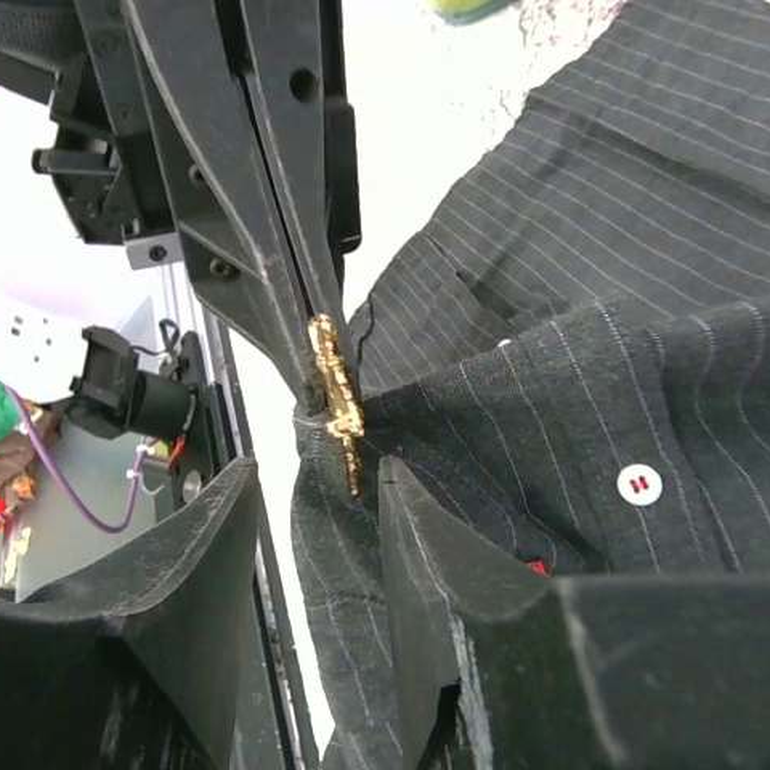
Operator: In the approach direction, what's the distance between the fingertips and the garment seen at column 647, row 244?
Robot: 7.4 in
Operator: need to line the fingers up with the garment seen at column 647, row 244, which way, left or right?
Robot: Right
